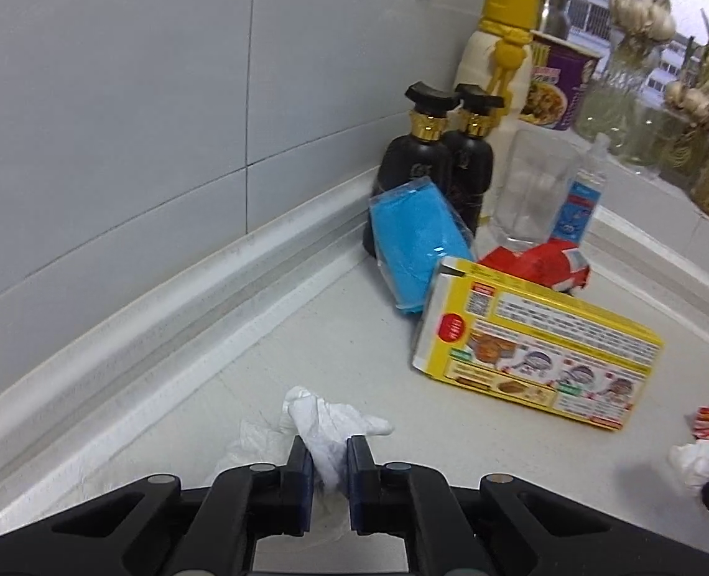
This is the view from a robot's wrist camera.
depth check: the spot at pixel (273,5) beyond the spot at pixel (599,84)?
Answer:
no
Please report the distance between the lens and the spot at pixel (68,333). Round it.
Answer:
0.20 meters
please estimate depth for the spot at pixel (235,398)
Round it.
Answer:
0.27 meters
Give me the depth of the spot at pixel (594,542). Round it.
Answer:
0.06 meters
